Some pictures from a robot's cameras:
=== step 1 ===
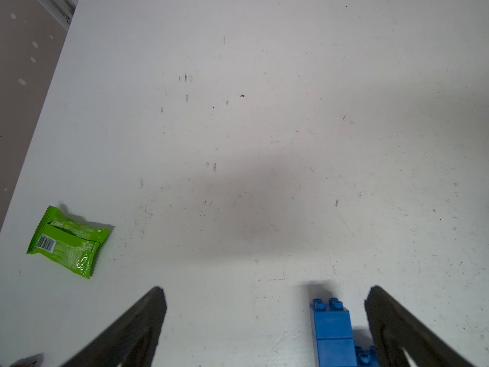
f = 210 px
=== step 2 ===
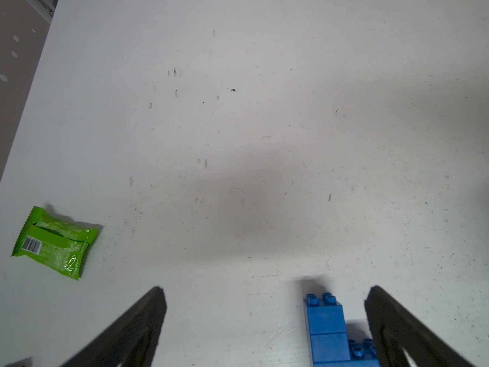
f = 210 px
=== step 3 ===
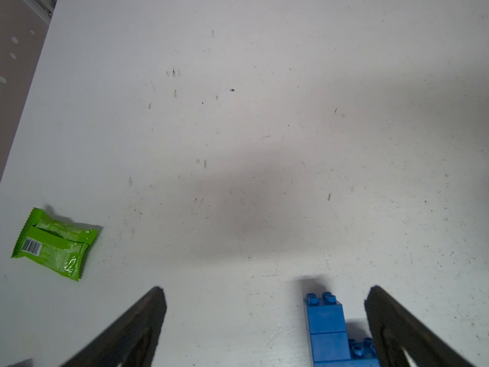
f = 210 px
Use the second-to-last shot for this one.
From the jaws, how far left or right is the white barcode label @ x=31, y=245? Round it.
26 cm left or so.
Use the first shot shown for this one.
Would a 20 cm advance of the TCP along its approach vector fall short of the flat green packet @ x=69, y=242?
no
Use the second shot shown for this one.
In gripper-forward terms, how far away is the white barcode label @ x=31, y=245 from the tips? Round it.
11 cm ahead.
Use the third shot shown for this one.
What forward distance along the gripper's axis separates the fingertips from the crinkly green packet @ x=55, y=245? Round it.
11 cm forward.
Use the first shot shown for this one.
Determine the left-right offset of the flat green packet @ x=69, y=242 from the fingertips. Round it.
Just about 23 cm left.
